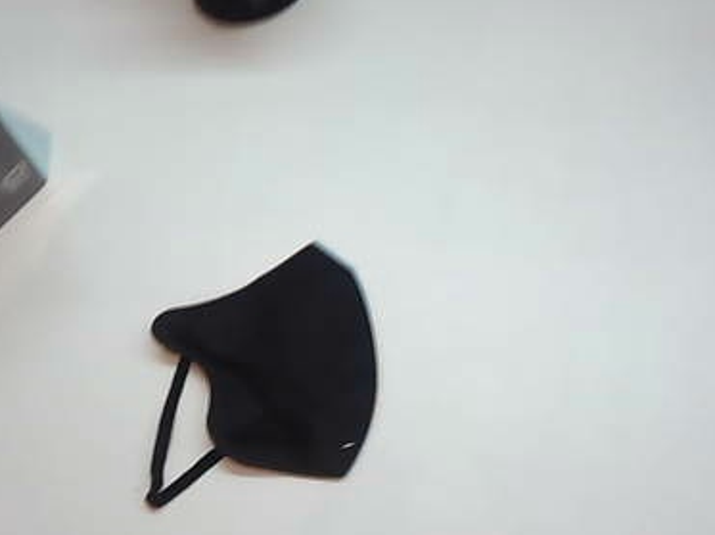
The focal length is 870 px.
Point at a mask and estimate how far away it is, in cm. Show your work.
Position in the image: (288, 365)
Opposite edges: (169, 386), (377, 353)
Size in pixels = sqrt((377 - 169)^2 + (386 - 353)^2) = 211 px
Actual size: about 10.6 cm
Distance = focal length * actual size / size in pixels = 870 * 10.6 / 211 = 43.7 cm
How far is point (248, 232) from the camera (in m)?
0.480
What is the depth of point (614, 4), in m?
0.496
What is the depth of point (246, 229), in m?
0.482
